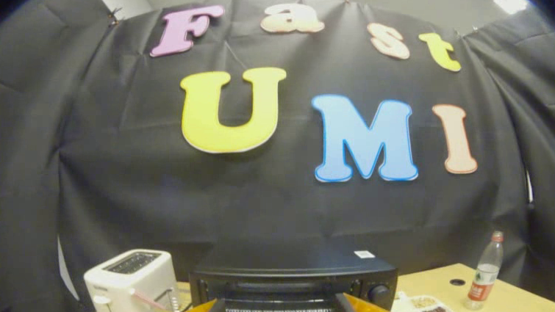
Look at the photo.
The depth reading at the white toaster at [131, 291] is 29.0 centimeters.
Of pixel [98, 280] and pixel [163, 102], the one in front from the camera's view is pixel [98, 280].
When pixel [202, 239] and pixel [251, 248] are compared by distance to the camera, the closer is pixel [251, 248].
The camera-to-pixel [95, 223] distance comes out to 61.5 centimeters.
